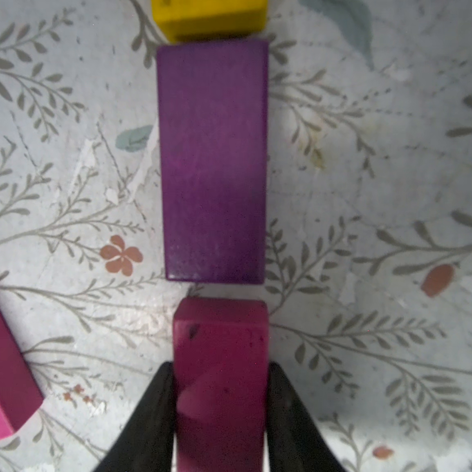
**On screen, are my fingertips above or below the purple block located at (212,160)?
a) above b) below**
b

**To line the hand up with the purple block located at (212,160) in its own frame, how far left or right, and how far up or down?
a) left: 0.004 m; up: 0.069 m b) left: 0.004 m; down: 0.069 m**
a

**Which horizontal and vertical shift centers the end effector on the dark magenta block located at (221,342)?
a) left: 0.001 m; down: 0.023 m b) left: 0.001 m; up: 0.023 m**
b

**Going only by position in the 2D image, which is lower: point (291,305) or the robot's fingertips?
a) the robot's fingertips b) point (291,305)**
a

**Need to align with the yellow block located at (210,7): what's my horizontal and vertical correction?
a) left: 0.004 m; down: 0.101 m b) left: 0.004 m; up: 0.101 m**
b

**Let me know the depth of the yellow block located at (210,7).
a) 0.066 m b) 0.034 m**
a

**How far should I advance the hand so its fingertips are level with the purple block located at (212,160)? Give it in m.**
0.009 m

